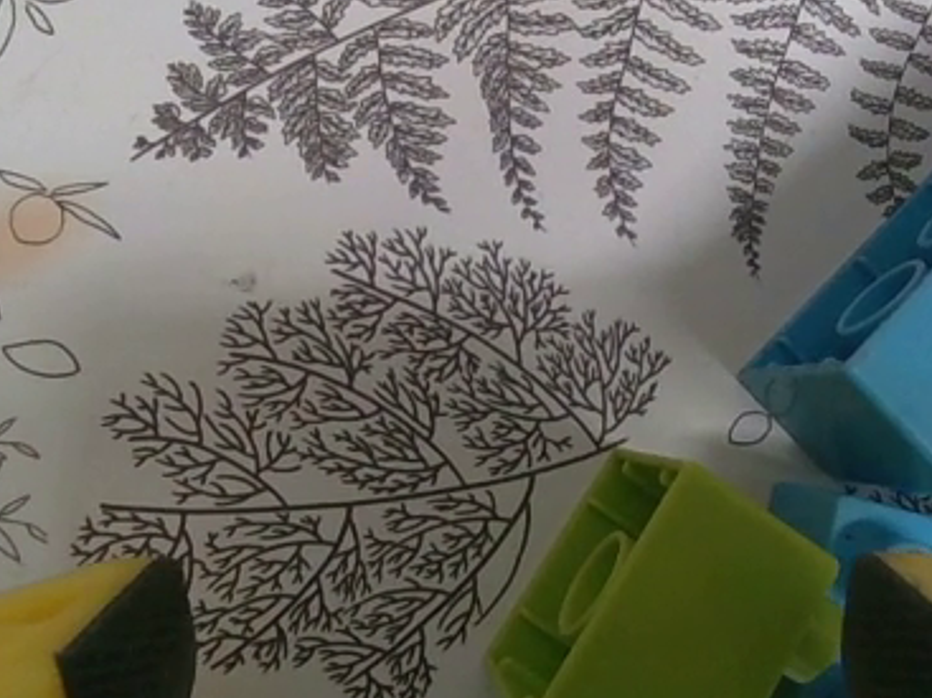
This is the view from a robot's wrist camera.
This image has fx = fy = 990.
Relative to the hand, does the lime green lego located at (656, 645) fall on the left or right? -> right
